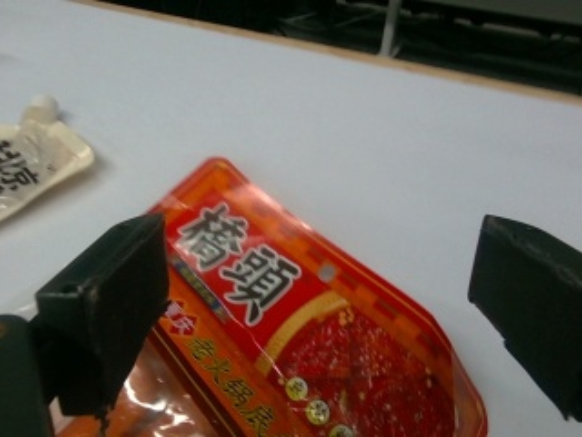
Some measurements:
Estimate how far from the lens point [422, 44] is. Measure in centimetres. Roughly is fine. 171 centimetres
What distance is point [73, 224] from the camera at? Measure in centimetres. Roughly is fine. 22 centimetres
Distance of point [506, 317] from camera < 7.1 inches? yes
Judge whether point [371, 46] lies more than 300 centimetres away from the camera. no
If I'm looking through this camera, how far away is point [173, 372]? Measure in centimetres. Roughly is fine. 15 centimetres
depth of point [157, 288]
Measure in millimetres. 86 millimetres
